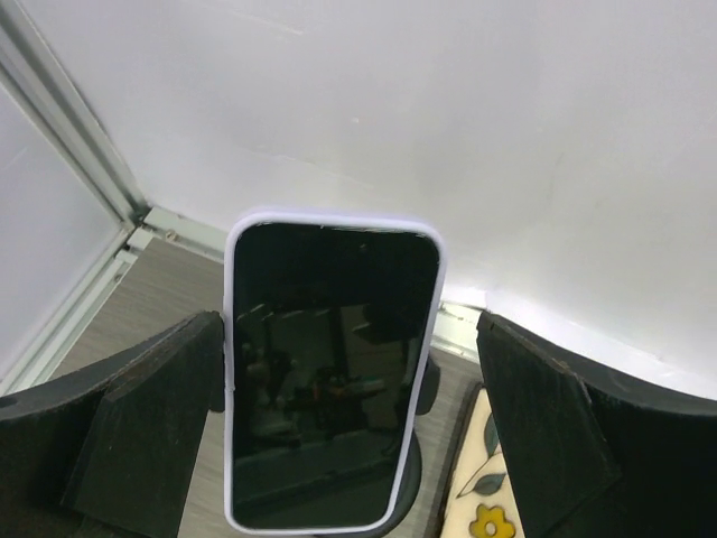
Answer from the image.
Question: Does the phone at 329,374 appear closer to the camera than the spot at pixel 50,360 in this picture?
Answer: Yep.

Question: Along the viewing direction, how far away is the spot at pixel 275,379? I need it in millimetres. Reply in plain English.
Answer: The spot at pixel 275,379 has a depth from the camera of 159 mm.

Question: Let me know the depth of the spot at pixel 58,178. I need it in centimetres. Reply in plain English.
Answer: In this image, the depth of the spot at pixel 58,178 is roughly 38.7 cm.

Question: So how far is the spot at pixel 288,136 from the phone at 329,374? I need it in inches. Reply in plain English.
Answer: The Euclidean distance from the spot at pixel 288,136 to the phone at 329,374 measures 8.2 in.

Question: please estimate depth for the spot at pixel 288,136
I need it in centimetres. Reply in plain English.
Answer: The estimated depth of the spot at pixel 288,136 from the camera is 31.4 cm.

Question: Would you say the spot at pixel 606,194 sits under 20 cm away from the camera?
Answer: Nope.

